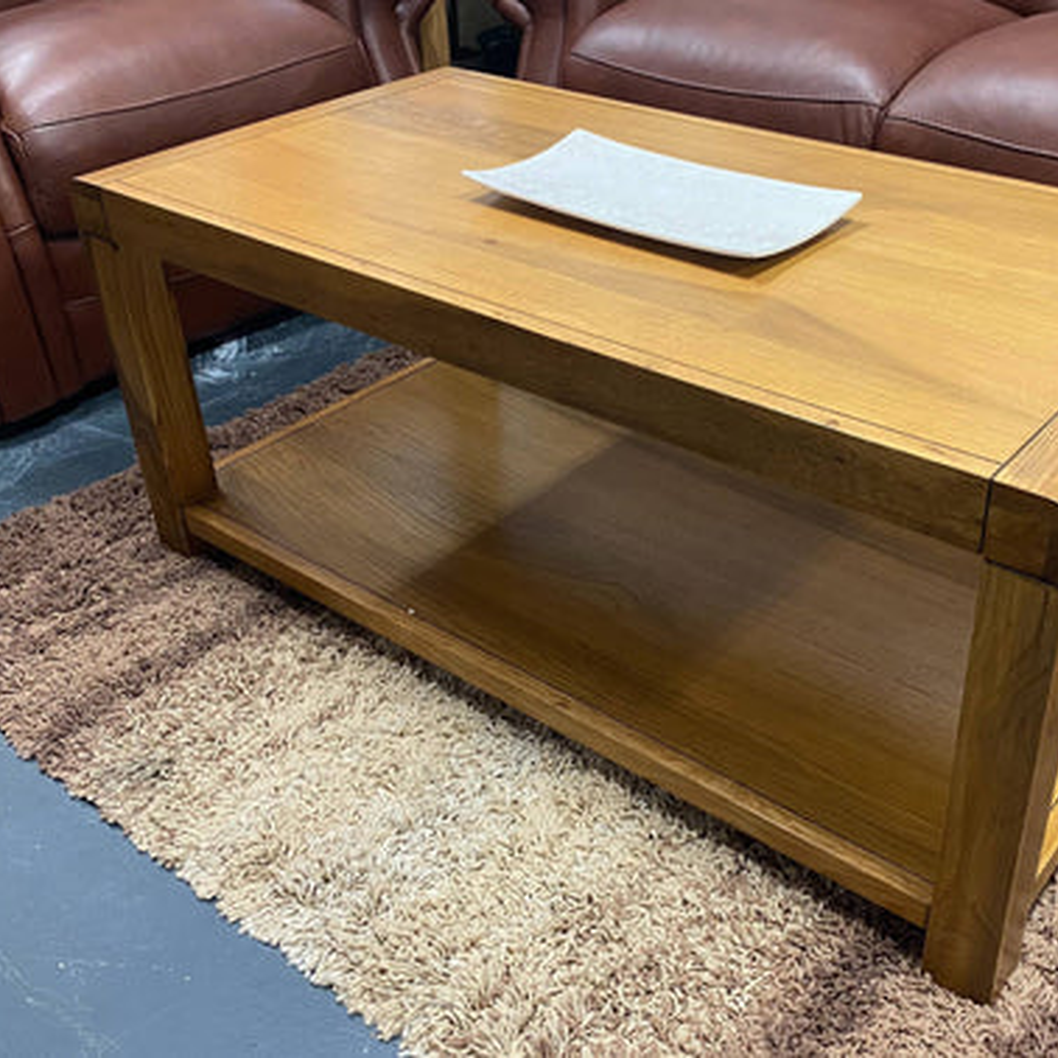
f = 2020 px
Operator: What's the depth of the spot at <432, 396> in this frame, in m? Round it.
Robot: 2.19m
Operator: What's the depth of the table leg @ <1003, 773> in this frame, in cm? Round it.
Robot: 146cm
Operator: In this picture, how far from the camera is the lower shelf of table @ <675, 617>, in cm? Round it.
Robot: 185cm
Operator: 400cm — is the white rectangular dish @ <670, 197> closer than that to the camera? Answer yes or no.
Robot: yes
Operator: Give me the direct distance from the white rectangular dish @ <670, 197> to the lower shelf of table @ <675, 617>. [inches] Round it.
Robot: 15in
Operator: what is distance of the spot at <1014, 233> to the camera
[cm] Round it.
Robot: 170cm
